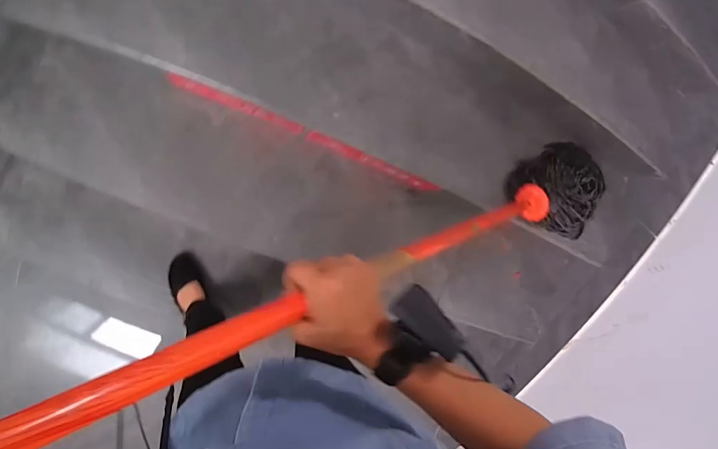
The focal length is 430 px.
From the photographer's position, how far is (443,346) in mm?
343

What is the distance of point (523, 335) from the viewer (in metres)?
1.126

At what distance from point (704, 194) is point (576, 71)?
0.427 m

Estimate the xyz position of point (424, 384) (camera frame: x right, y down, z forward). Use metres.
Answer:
(0.055, 0.139, 0.354)

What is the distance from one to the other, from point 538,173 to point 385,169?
34.7 cm

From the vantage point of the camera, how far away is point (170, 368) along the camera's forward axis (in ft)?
0.851

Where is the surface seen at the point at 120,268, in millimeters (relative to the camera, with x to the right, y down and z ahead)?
(-639, 107, 1025)

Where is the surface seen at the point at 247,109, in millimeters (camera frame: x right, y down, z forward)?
(-234, -239, 862)

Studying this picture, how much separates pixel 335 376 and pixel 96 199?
0.756m

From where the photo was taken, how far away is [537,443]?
0.275 m

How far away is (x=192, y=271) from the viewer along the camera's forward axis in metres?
1.028

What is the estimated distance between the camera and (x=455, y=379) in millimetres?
349

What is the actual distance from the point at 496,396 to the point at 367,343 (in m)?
0.123

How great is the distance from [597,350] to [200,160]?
1.047 meters

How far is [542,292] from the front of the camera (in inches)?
44.98

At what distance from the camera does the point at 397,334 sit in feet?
1.156

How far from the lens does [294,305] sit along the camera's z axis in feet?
1.168
